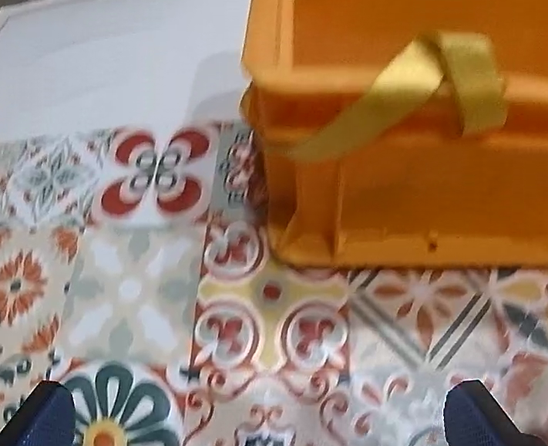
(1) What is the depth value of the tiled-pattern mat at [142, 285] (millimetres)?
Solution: 294
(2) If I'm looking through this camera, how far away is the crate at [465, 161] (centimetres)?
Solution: 21.0
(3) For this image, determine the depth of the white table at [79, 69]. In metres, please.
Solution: 0.439
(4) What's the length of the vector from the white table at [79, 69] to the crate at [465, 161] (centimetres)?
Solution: 38.9
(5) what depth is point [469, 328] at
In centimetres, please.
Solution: 26.1
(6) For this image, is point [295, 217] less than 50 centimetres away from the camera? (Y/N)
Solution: Y
